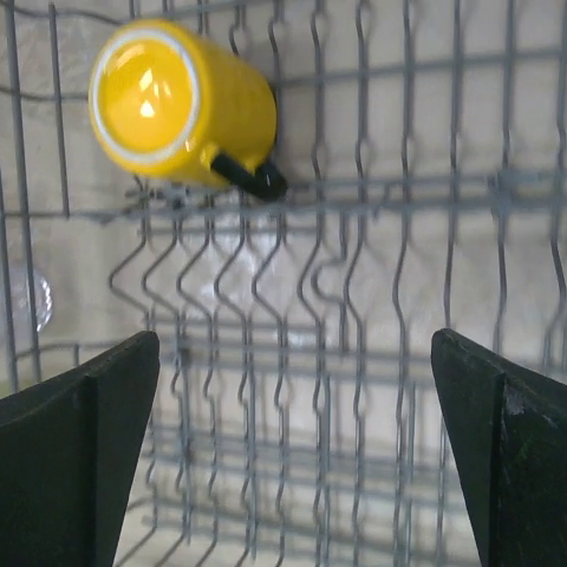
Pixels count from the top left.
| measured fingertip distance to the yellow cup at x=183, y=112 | 0.156 m |
